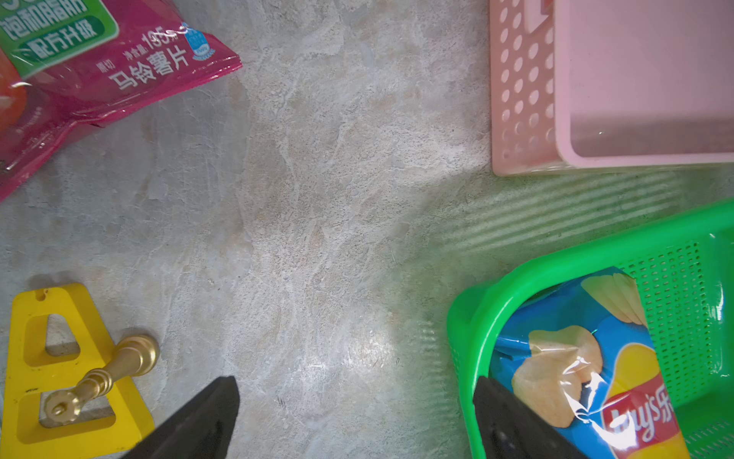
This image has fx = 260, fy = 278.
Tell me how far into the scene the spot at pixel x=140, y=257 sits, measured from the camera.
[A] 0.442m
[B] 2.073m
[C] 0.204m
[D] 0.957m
C
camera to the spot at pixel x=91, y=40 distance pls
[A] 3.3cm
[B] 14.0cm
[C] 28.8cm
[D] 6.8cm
B
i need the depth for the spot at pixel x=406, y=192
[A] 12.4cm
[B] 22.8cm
B
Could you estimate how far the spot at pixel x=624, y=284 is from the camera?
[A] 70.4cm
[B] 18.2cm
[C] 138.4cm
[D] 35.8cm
B
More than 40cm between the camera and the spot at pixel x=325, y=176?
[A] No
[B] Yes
A
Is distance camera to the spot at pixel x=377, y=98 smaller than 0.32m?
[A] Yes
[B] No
A
